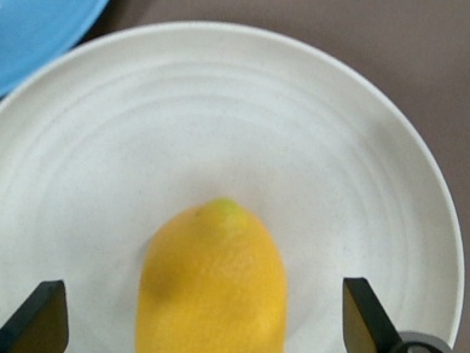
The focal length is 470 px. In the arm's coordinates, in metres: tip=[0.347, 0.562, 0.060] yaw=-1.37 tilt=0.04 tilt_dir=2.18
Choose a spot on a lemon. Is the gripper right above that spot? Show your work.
Lemon: at (213, 283)
Going straight down, the gripper lands at: (208, 269)
Error right in the picture ~ 0.002 m
Error up in the picture ~ -0.005 m
Picture right, in the arm's axes = (cos(yaw), sin(yaw)) = (cos(-1.37), sin(-1.37)) = (0.199, -0.980)
Picture up, in the arm's axes = (-sin(yaw), cos(yaw)) = (0.980, 0.199)
Move = error right * picture right + error up * picture up = 0.002 * (0.199, -0.980) + (-0.005) * (0.980, 0.199) = (-0.005, -0.003) m
Goal = tip + move = (0.347, 0.562) + (-0.005, -0.003) = (0.342, 0.559) m
Length of the move = sqrt((-0.005)**2 + (-0.003)**2) = 0.006 m
Lined up (within 0.02 m)? 0.006 < 0.02, so yes
